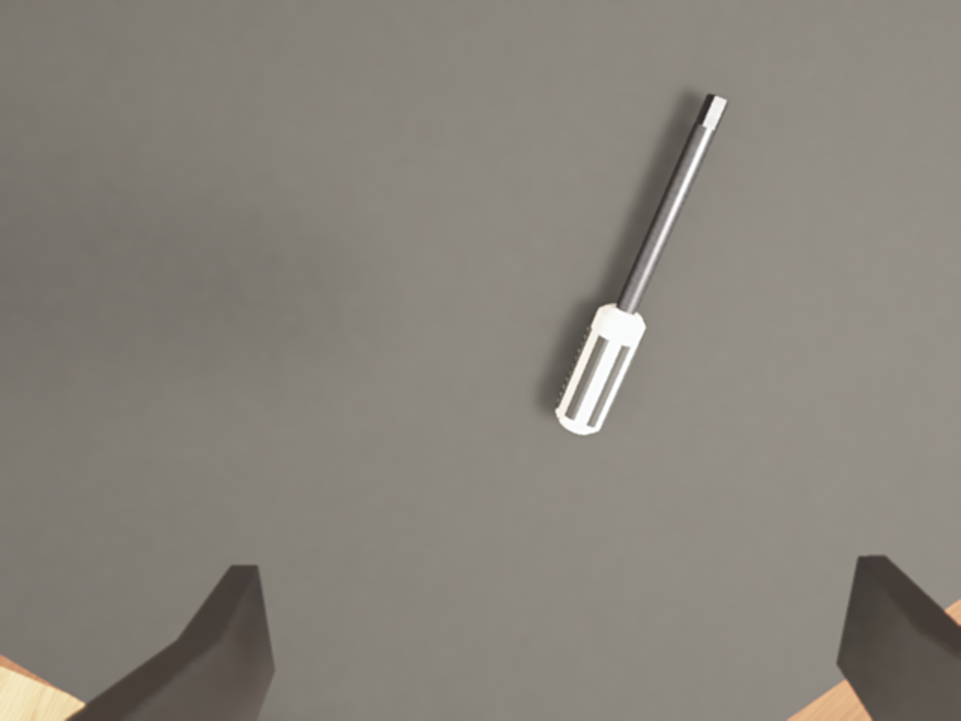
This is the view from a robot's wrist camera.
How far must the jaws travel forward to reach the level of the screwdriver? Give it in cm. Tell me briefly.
The screwdriver: 14.5 cm.

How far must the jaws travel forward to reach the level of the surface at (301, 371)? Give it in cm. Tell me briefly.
The surface at (301, 371): 16.1 cm.

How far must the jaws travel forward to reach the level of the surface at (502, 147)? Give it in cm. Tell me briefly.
The surface at (502, 147): 16.1 cm.

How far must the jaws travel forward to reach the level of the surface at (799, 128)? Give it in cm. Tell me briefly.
The surface at (799, 128): 16.2 cm.

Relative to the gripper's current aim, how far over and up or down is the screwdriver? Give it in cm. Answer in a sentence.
Slide 3.7 cm right and 0.6 cm up.

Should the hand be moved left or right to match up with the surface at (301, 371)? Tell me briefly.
Easy: left.

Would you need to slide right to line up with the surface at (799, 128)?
yes

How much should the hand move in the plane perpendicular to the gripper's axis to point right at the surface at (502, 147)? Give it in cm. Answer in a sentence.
The move is 0.5 cm left and 6.3 cm up.

